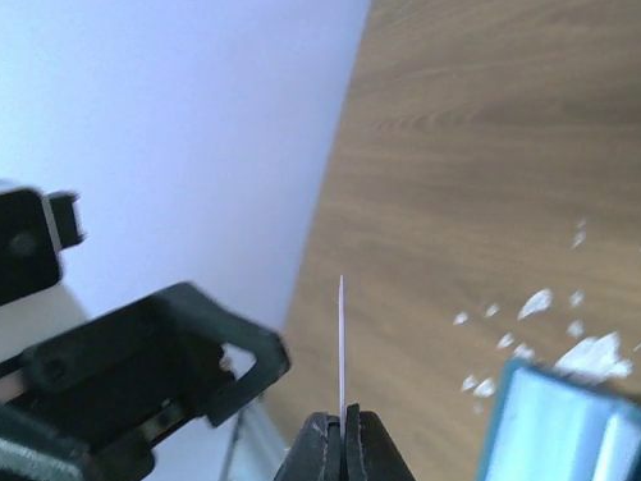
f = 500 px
Prompt: How far into the scene is the spot at (329, 371), counting from the camera?
[A] 345 millimeters
[B] 567 millimeters
Response: B

Prompt: Identify whichever of the spot at (589, 69) and the spot at (343, 215) lies farther from the camera.
[A] the spot at (589, 69)
[B] the spot at (343, 215)
Response: B

Prompt: Camera distance of the spot at (481, 367)?
[A] 682 millimeters
[B] 362 millimeters
Response: B

Prompt: What's the distance from my viewpoint to the spot at (617, 369)?
[A] 457 millimeters
[B] 161 millimeters
[C] 272 millimeters
[D] 770 millimeters
Response: C

Prompt: Is the spot at (323, 184) or is the spot at (384, 178) the farther one from the camera?
[A] the spot at (384, 178)
[B] the spot at (323, 184)
Response: B

Prompt: Measure the straight-line distance from the spot at (329, 371) to the spot at (589, 69).
[A] 185 millimeters
[B] 392 millimeters
Response: B

